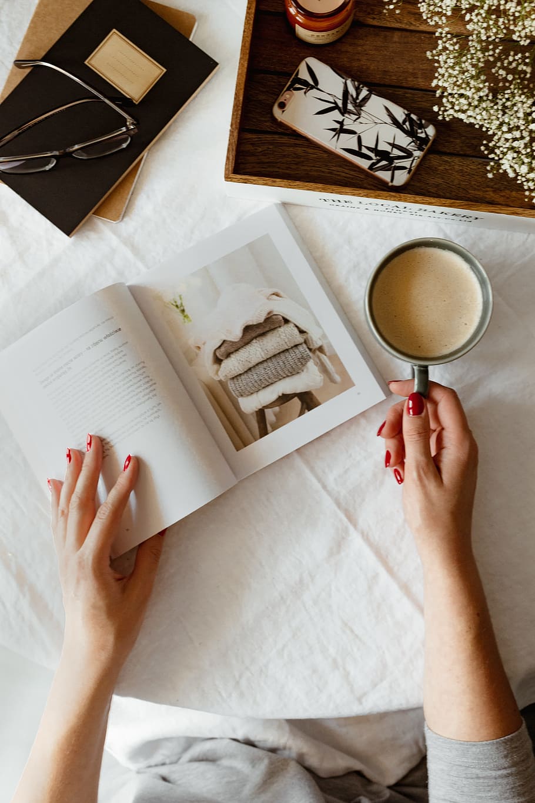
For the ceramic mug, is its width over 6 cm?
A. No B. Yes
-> B.
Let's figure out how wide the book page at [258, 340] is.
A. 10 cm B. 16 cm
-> B.
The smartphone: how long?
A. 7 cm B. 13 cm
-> B.
